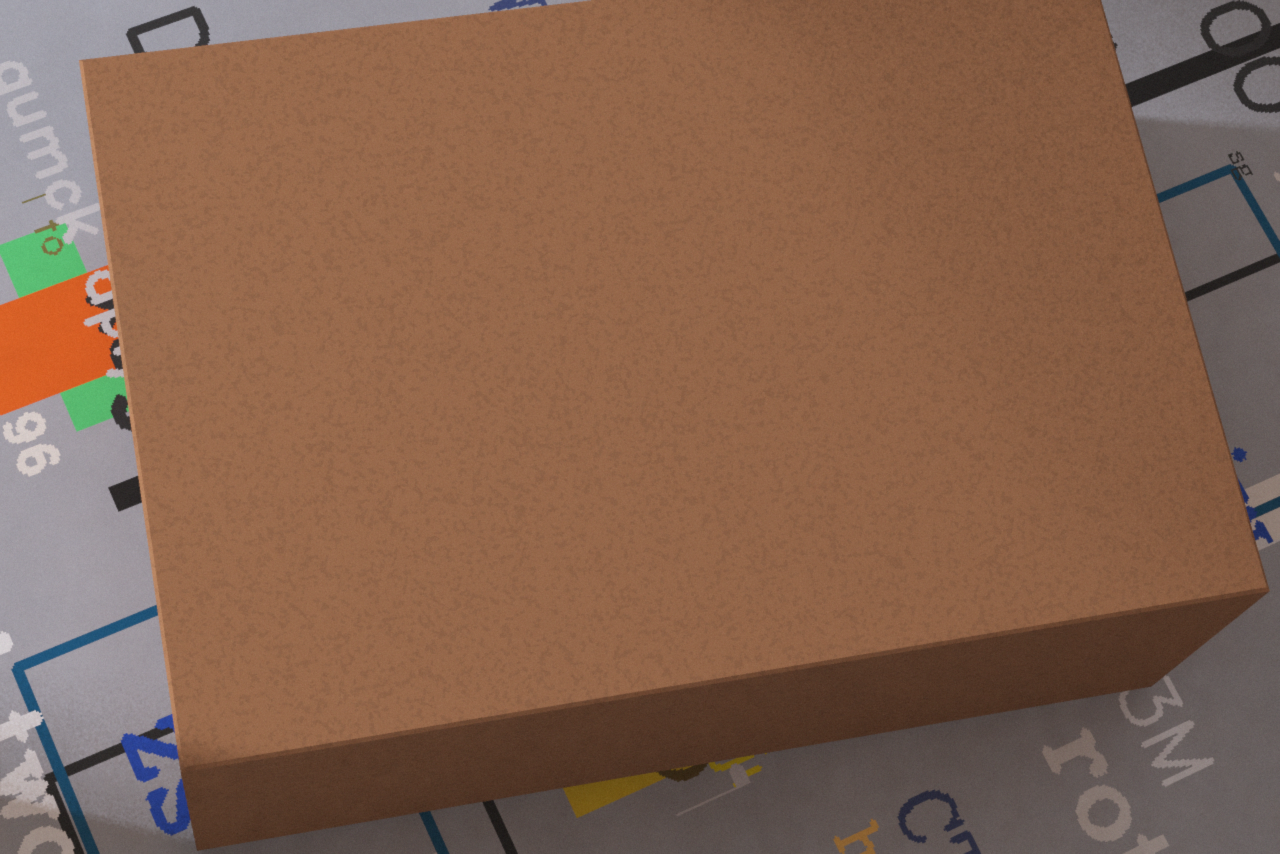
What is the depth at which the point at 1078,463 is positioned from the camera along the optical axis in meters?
0.560

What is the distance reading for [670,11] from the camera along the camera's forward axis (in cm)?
58.5

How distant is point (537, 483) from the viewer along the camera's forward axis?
543 mm

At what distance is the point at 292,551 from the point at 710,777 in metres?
0.133

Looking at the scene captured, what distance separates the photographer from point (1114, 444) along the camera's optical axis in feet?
1.844

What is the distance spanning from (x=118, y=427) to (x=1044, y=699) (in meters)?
0.233

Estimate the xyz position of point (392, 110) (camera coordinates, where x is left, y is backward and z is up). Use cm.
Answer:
(5.4, -56.8, 7.0)

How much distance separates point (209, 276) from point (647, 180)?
0.098 metres

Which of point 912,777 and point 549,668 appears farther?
point 912,777

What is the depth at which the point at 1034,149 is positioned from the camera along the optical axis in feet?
1.918

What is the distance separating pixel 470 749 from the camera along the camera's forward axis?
0.547 meters

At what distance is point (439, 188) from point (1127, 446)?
0.525 feet

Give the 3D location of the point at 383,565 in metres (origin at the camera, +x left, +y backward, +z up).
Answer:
(0.053, -0.533, -0.029)

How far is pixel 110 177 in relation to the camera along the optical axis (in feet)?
1.821

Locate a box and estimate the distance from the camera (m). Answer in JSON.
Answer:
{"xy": [647, 392], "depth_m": 0.553}

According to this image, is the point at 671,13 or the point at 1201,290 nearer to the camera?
the point at 671,13

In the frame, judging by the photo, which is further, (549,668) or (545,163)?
(545,163)

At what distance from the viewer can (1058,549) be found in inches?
21.74
